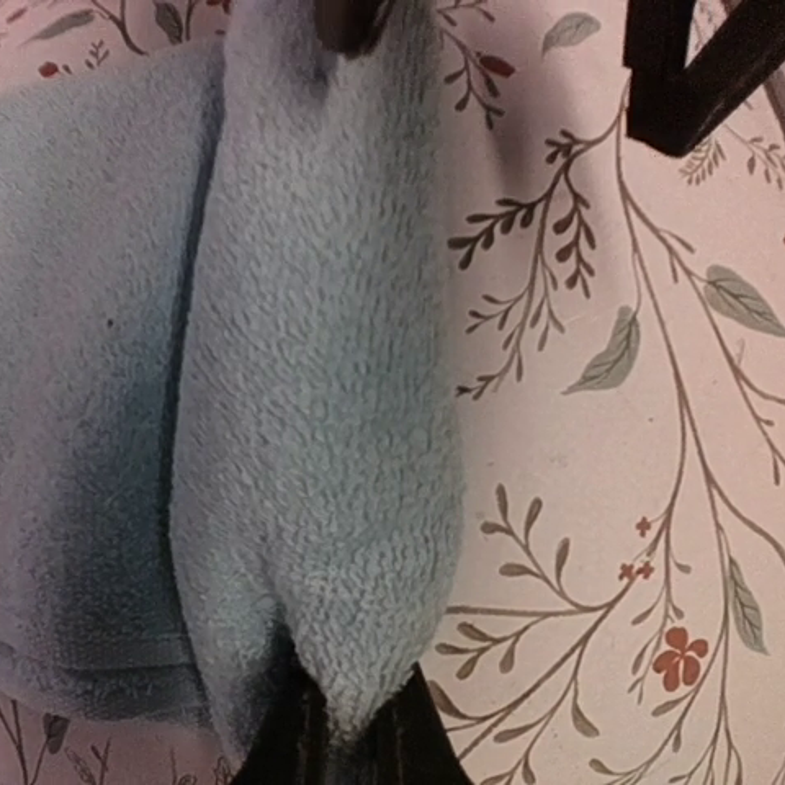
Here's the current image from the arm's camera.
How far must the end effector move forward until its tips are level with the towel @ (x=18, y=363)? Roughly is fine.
~5 centimeters
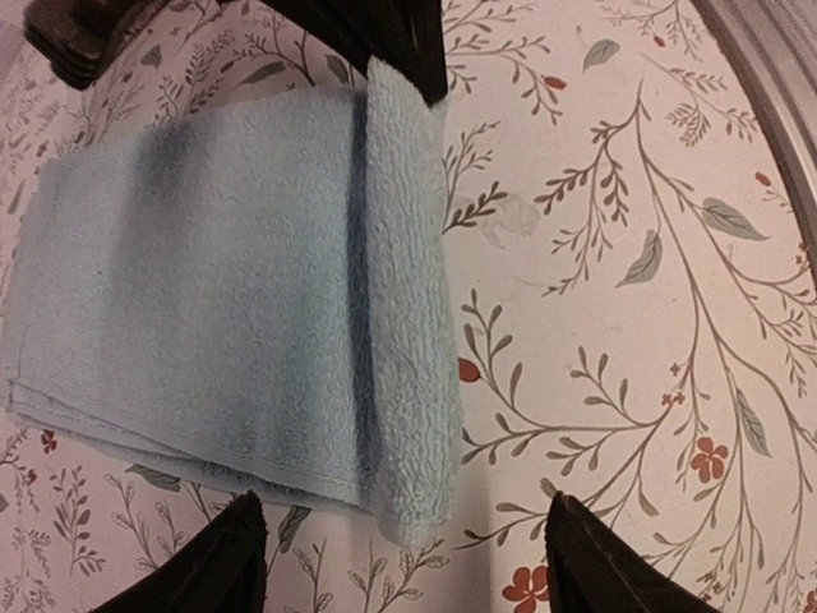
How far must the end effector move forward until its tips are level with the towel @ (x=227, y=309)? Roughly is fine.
~8 centimeters
